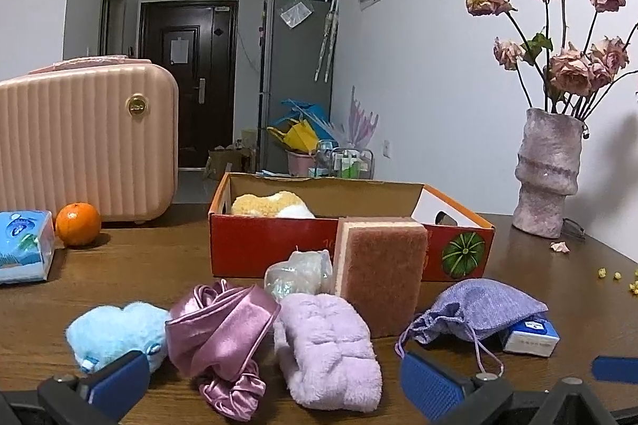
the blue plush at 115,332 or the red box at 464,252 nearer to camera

blue plush

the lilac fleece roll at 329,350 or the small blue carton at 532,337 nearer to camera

lilac fleece roll

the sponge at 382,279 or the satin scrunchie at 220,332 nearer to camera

satin scrunchie

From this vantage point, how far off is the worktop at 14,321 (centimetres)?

31.3

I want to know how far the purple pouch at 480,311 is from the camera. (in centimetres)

30.8

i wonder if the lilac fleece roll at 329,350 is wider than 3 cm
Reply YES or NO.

YES

